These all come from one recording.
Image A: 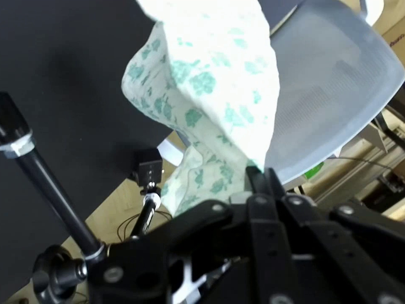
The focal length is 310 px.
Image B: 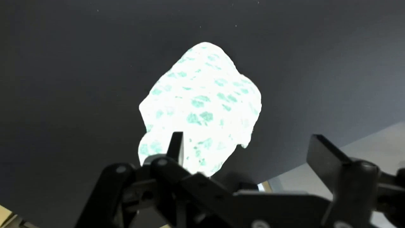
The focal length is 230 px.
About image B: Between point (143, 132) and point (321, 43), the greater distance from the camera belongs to point (143, 132).
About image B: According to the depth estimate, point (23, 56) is 40 centimetres from the camera.
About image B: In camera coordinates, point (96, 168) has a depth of 54 centimetres.
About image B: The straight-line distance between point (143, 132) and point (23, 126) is 24 centimetres.
